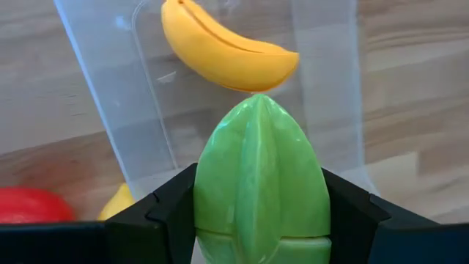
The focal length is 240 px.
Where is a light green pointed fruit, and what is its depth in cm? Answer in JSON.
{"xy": [262, 215], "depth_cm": 7.9}
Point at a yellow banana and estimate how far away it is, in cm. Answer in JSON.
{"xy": [246, 64], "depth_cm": 14.6}
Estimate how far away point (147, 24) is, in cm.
16.3
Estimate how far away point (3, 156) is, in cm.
16.9
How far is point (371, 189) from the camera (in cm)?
24.3
